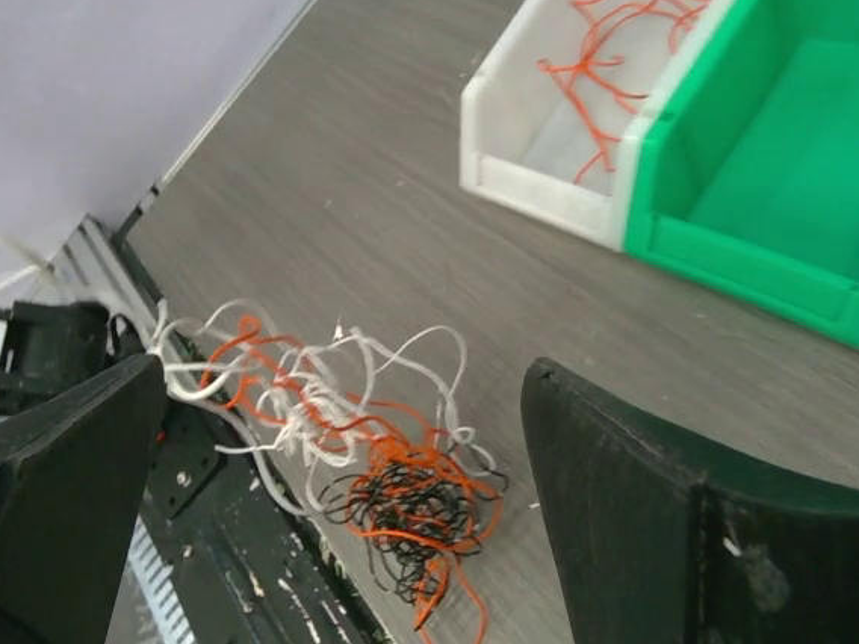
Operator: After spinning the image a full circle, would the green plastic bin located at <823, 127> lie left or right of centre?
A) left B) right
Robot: B
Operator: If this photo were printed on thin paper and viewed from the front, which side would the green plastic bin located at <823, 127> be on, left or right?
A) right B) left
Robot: A
